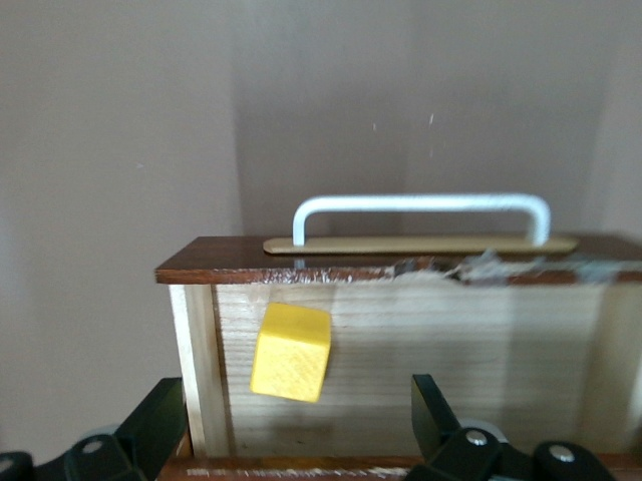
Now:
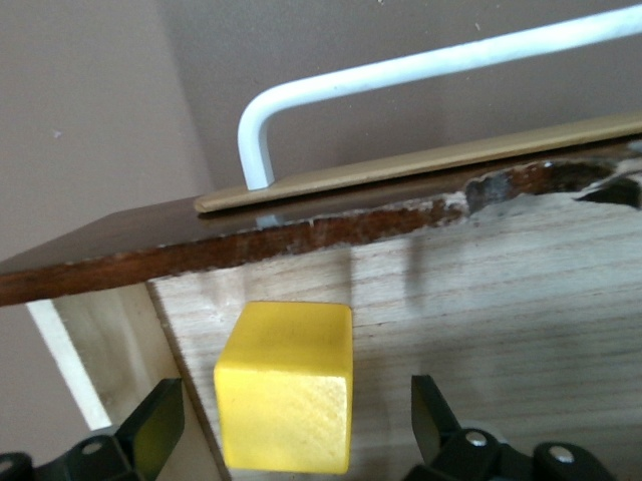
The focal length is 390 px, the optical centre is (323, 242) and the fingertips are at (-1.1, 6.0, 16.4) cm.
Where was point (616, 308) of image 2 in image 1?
[477, 335]
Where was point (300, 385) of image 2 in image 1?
[301, 348]
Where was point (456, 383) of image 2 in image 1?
[384, 369]
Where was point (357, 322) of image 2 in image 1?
[332, 323]
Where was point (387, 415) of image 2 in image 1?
[340, 385]
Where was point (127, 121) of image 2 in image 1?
[192, 167]
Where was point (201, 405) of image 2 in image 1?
[224, 363]
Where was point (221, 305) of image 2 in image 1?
[253, 301]
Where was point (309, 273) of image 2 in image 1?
[309, 290]
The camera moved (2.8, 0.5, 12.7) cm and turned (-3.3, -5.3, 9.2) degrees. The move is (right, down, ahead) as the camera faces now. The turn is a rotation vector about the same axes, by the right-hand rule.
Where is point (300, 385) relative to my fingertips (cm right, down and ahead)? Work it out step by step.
Match in image 1: (301, 348)
Lens distortion: small
Corrected for the turn = (301, 348) rotated by (3.3, 5.3, -9.2) degrees = (352, 324)
Shift in y = 324 - 385 = -61 px
Pixels from centre = 324 - 242 = 82 px
Depth = (focal length * move down - pixels from centre * move ahead) / shift = (390 * 0.5 - 82 * 12.7) / (-61) = (195 - 1041.4) / (-61) = -846.4 / (-61) = 13.9 cm
Right of the camera = (x - centre x) * depth / focal length = (300 - 323) * 13.9 / 390 = -0.8 cm
Down from the camera = (y - centre y) * depth / focal length = (385 - 242) * 13.9 / 390 = 5.1 cm
Offset = (right, down, depth) - fingertips = (-0.8, 5.1, 13.9) - (-1.1, 6.0, 16.4) = (0.3, -0.9, -2.5) cm
Would the fingertips close on that exact spot? maybe
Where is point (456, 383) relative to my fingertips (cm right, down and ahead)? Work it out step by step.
Match in image 1: (384, 369)
Lens distortion: small
Corrected for the turn = (384, 369) rotated by (3.3, 5.3, -9.2) degrees = (438, 333)
Shift in y = 333 - 383 = -50 px
Pixels from centre = 333 - 242 = 91 px
Depth = (focal length * move down - pixels from centre * move ahead) / shift = (390 * 0.5 - 91 * 12.7) / (-50) = (195 - 1155.7) / (-50) = -960.7 / (-50) = 19.2 cm
Right of the camera ~ 6.7 cm
Down from the camera ~ 7.1 cm
Offset = (right, down, depth) - fingertips = (6.7, 7.1, 19.2) - (-1.1, 6.0, 16.4) = (7.8, 1.1, 2.8) cm
Would the fingertips close on that exact spot? no
